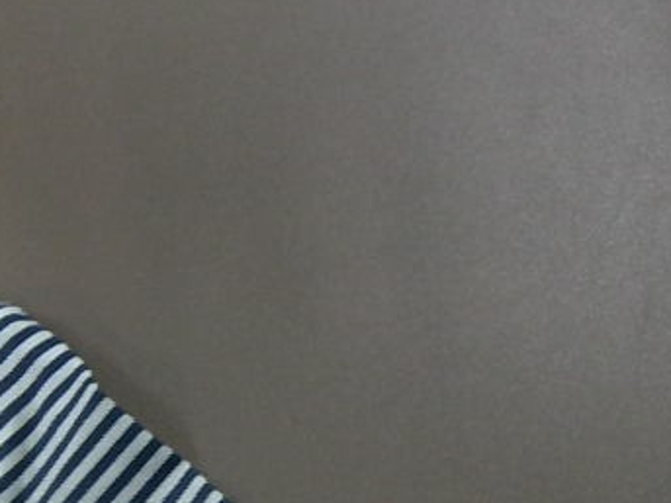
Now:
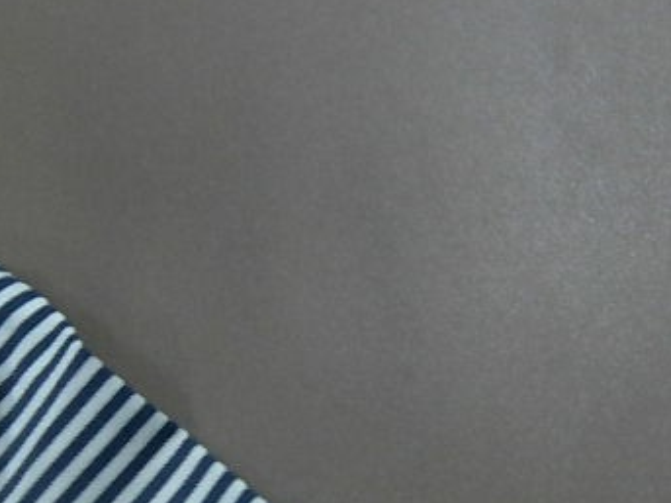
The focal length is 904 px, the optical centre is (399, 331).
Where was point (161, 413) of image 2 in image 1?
[166, 447]
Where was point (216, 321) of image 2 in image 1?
[215, 363]
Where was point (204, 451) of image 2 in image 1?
[204, 479]
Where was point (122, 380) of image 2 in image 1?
[132, 418]
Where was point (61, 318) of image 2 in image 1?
[80, 361]
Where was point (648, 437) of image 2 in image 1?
[596, 466]
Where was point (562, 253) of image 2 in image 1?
[523, 299]
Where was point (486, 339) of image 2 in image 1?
[453, 378]
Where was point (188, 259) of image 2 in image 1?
[191, 306]
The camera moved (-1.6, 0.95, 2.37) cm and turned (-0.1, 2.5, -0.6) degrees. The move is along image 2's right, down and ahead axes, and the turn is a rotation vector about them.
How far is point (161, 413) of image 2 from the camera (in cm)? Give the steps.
In image 1: (166, 447)
Lens distortion: small
With the camera's turn undone = (166, 447) rotated by (0.1, -2.5, 0.6) degrees = (122, 444)
Disparity in x = 122 - 161 = -39 px
Pixels from centre = 122 - 399 = -277 px
Depth = (focal length * move right - pixels from centre * move ahead) / disparity = (904 * (-1.6) - (-277) * 2.37) / (-39) = (-1446.4 - (-656.49)) / (-39) = -789.91 / (-39) = 20.3 cm
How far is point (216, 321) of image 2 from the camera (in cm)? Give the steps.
In image 1: (215, 363)
Lens distortion: small
With the camera's turn undone = (215, 363) rotated by (0.1, -2.5, 0.6) degrees = (173, 360)
Disparity in x = 173 - 216 = -43 px
Pixels from centre = 173 - 399 = -226 px
Depth = (focal length * move right - pixels from centre * move ahead) / disparity = (904 * (-1.6) - (-226) * 2.37) / (-43) = (-1446.4 - (-535.62)) / (-43) = -910.78 / (-43) = 21.2 cm
